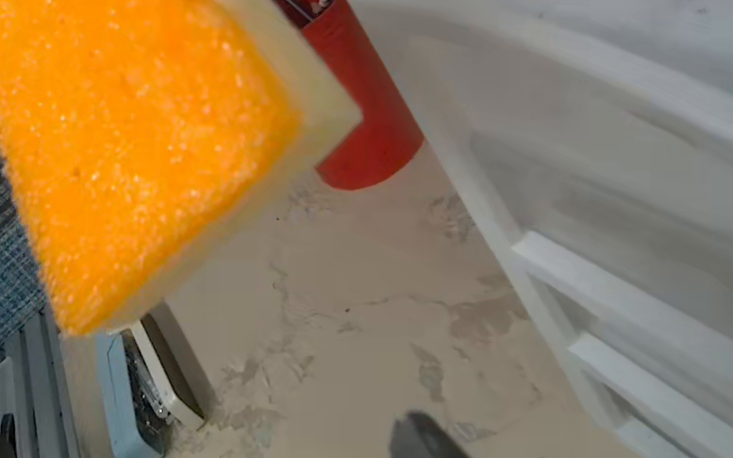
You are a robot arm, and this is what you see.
For this image, is the surface at column 641, row 453 less than 20 centimetres away from the camera? Format: JSON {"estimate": false}
For this image, is the surface at column 18, row 381 less than 100 centimetres away from the camera? Format: JSON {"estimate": true}
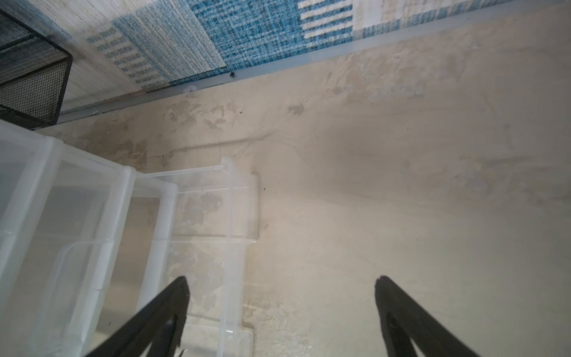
For this image, is the surface at column 495, row 185 less than 10 centimetres away from the camera? Format: JSON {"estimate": false}
For this image, is the surface at column 315, row 104 less than 20 centimetres away from the camera? Format: JSON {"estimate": false}
